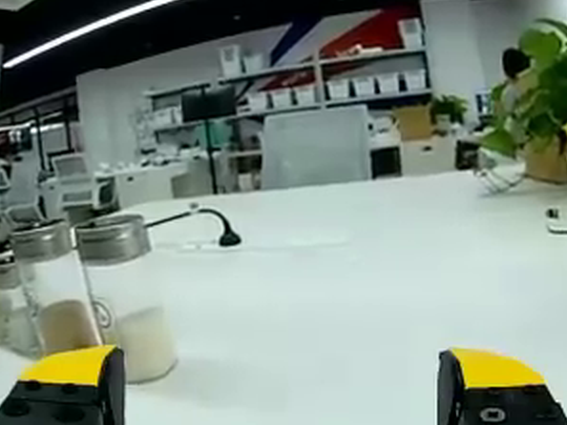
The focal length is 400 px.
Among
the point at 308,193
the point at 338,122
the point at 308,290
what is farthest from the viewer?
the point at 338,122

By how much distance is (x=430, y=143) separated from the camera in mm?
2781

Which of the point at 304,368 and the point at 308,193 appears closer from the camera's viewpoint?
the point at 304,368

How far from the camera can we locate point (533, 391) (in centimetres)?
7.8

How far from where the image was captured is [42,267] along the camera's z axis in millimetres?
284

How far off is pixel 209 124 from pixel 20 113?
10.797 feet

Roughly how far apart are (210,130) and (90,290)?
4010 millimetres

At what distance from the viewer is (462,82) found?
14.985 ft

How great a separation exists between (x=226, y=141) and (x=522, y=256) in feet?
13.19

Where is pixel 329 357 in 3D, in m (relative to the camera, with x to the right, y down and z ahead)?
(0.034, 0.111, 0.293)

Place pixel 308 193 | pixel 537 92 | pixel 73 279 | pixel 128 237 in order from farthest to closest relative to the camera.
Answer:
pixel 308 193, pixel 537 92, pixel 73 279, pixel 128 237

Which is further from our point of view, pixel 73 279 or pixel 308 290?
pixel 308 290

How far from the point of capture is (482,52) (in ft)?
14.62

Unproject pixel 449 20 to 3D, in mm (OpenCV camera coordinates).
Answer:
(2179, -2467, 4500)

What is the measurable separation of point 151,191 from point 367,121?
2680 millimetres

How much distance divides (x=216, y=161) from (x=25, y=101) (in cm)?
322.9

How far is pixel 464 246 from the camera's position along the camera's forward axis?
0.48 metres

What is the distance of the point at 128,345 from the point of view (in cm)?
27.1

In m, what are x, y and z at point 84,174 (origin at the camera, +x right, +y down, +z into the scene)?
(-1.947, -0.341, 3.613)

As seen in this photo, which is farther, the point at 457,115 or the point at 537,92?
the point at 457,115

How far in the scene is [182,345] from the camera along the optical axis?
335 mm

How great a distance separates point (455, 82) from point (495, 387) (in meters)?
5.26

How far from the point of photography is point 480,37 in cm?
443.2
